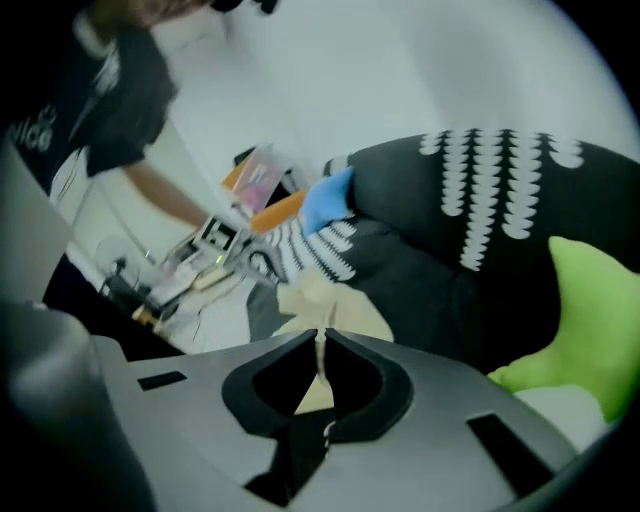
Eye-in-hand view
- Which sits further from the lens, point (227, 164) or point (445, 175)?
- point (227, 164)
- Which sits further from the lens, point (207, 148) or point (412, 196)?
- point (207, 148)
- Which sits further from the lens, point (255, 145) or point (257, 194)?
- point (255, 145)
- Depth estimate for point (229, 135), please.
- 4.1 ft
- How far does point (412, 196) sit from point (229, 135)?
- 6.3 ft
